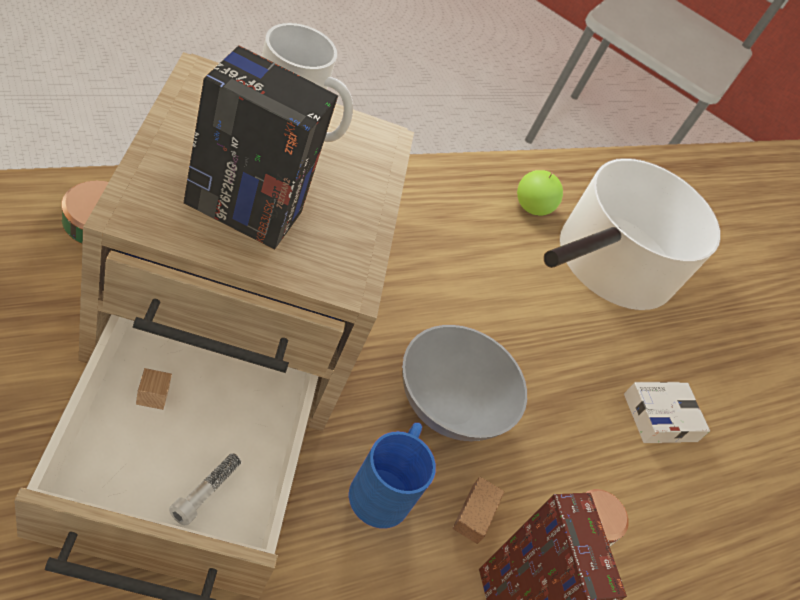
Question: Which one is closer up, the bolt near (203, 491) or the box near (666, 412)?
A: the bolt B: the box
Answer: A

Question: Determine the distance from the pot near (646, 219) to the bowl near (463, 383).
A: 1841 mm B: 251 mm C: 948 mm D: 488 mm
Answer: D

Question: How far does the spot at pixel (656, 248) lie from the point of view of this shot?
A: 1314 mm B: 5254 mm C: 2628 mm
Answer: A

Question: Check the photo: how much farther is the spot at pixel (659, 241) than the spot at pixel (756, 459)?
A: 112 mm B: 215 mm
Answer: B

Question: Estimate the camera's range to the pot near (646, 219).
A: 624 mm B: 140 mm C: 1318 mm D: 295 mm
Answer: C

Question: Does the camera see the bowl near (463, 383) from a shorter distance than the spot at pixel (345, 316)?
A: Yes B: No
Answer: B

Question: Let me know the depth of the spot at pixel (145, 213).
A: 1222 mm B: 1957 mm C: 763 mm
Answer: C

